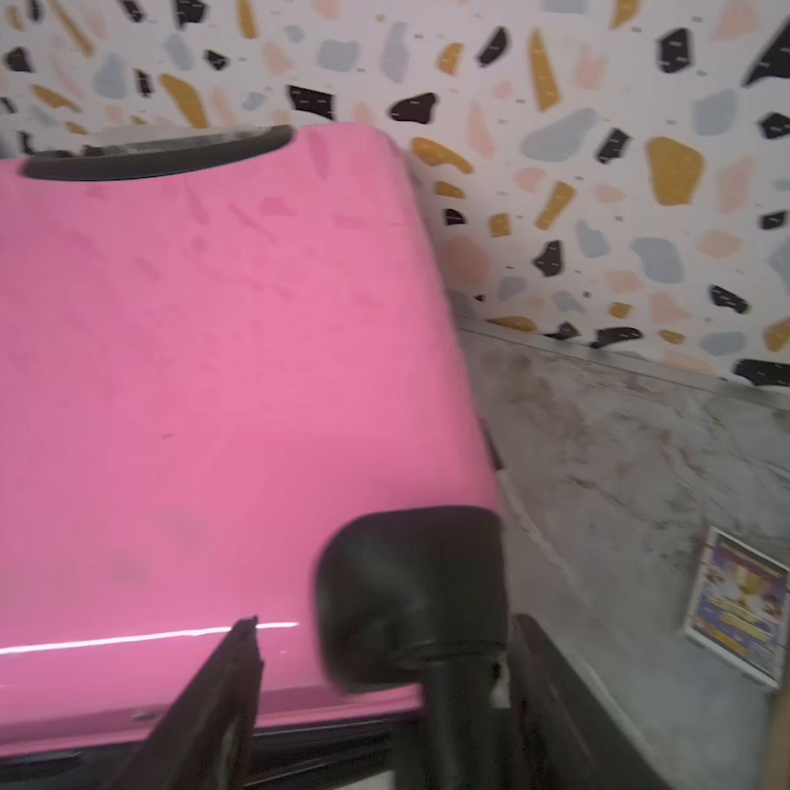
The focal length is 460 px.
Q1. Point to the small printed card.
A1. (741, 603)

